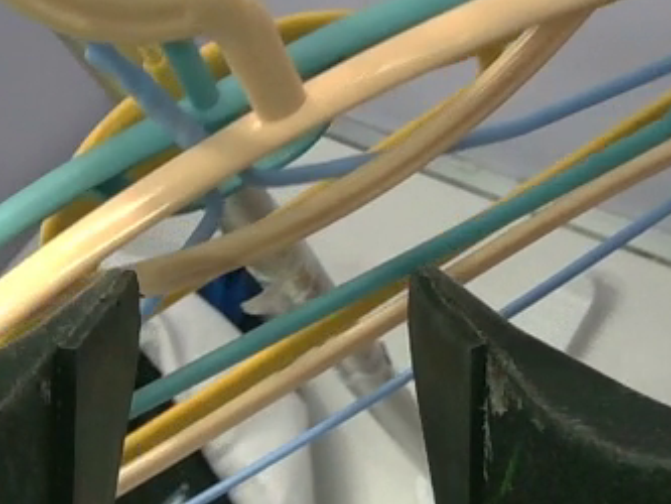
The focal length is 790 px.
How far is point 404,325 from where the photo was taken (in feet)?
2.14

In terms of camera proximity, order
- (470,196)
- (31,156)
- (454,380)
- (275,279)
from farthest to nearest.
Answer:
1. (31,156)
2. (470,196)
3. (275,279)
4. (454,380)

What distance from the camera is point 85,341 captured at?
10.5 centimetres

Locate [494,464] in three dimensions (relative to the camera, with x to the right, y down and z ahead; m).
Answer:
(0.018, 0.024, 0.094)

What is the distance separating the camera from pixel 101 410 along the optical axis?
115mm

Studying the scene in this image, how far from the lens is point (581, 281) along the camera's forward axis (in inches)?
24.26

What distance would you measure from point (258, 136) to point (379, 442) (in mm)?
498

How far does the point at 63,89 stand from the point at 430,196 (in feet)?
1.49

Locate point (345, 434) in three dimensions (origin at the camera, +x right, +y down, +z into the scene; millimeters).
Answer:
(7, 140, 624)

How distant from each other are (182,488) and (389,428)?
204 millimetres

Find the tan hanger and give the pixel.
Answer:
[428, 45]

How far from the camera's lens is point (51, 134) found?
89.8cm

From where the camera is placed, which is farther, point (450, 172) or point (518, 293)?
point (450, 172)

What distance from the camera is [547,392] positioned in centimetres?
8.8

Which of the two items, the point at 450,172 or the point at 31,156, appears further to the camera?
the point at 31,156

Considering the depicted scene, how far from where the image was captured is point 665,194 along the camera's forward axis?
60.0 centimetres

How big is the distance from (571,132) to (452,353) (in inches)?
21.14

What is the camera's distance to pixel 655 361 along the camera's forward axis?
576 mm
